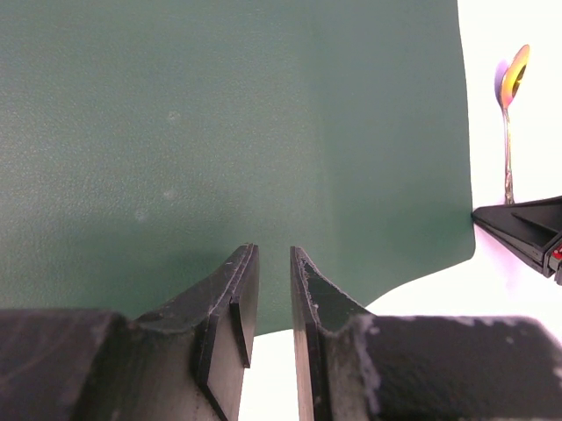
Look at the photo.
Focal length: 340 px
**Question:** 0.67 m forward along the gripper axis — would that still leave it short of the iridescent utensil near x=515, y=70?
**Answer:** No.

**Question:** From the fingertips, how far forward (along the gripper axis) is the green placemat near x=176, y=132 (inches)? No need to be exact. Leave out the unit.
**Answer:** 3

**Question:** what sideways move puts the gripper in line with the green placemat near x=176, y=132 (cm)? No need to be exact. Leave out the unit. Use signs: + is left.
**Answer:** 6

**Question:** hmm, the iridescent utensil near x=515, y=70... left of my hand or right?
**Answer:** right

